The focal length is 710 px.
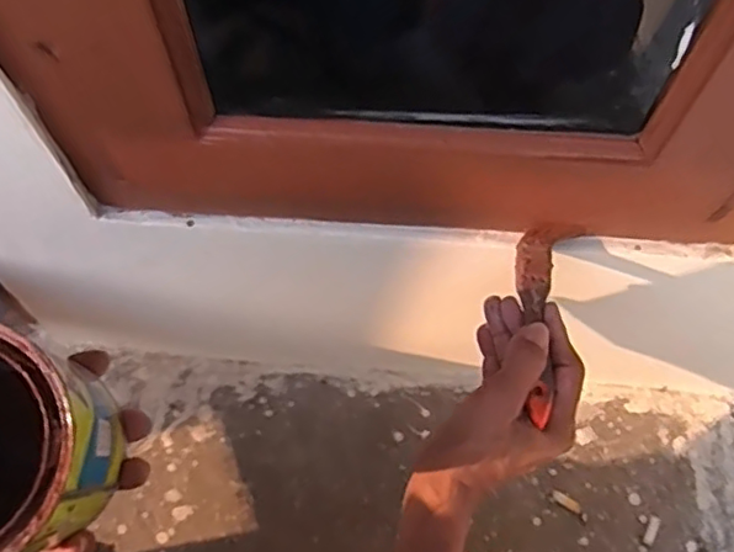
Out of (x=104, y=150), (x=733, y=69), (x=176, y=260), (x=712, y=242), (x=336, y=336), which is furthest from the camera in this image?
(x=336, y=336)

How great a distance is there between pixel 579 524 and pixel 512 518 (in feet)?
0.231

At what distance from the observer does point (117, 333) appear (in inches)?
28.81

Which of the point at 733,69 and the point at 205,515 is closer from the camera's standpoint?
the point at 733,69

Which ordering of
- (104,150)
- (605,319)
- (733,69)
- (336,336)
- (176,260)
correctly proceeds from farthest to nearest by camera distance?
1. (336,336)
2. (605,319)
3. (176,260)
4. (104,150)
5. (733,69)

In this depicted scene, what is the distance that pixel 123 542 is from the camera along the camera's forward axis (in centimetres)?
71.7

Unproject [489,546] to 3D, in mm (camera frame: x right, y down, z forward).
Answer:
(121, 267, 696)

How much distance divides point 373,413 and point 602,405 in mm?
246

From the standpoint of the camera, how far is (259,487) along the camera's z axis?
2.406 feet

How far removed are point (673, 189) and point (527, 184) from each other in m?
0.093

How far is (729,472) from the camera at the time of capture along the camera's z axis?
73.4 centimetres

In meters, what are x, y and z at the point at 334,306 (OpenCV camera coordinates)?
(-0.030, 0.027, 0.642)

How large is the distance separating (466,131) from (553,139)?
0.172 ft

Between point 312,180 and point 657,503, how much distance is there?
0.508 metres

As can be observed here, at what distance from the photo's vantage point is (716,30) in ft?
1.114

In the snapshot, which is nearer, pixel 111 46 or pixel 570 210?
pixel 111 46

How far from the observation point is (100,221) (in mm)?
525

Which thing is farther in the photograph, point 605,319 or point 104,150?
point 605,319

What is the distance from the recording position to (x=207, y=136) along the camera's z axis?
0.437 m

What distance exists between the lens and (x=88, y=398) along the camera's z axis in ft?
1.014

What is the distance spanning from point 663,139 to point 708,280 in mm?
185

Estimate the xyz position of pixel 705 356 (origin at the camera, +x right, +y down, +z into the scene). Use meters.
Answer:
(0.338, 0.081, 0.706)

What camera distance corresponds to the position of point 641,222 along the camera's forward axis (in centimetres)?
50.2
